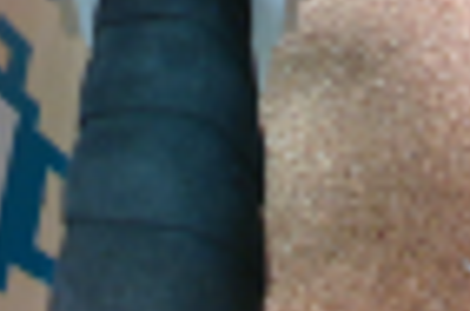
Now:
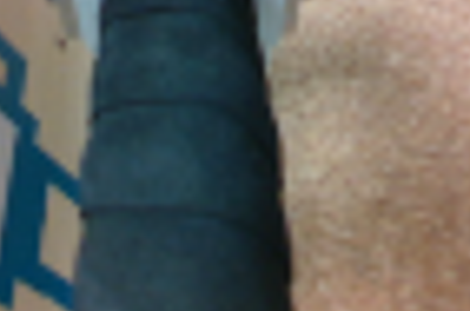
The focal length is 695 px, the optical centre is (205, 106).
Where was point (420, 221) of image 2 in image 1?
out of view
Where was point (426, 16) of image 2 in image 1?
out of view
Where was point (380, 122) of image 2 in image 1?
out of view
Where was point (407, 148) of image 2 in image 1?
out of view
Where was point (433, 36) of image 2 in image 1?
out of view
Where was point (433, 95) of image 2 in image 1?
out of view
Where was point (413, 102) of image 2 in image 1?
out of view
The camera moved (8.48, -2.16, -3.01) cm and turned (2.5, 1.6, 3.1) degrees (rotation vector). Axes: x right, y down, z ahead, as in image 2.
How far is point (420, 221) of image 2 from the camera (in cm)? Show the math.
Same point in image 1: out of view, so can't triangulate
Depth ≈ 24.0 cm
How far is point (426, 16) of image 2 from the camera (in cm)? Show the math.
Same point in image 1: out of view, so can't triangulate
Depth ≈ 28.7 cm
